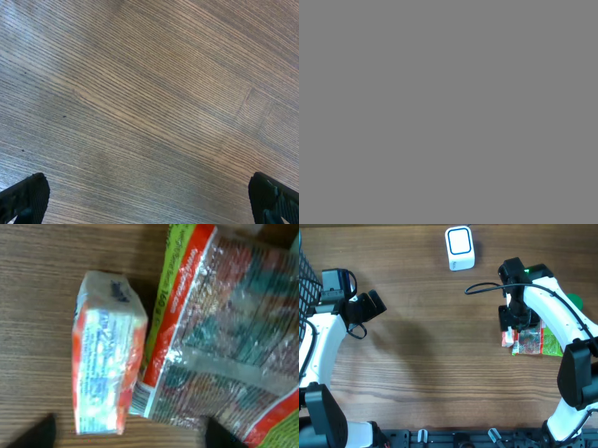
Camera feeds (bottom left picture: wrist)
Find the gripper displacement, left-right and up-down in the camera view, that aligns it with the small orange-and-white box located at (108, 372). In centimeters, please. Roughly is fine. Leave out the unit. Use signs: + is right and down.
[-1, -1]
Looking down the gripper's axis, how far ahead of the tips is the small orange-and-white box located at (108, 372) in centimeters? Roughly is fine. Leave out the unit.
2
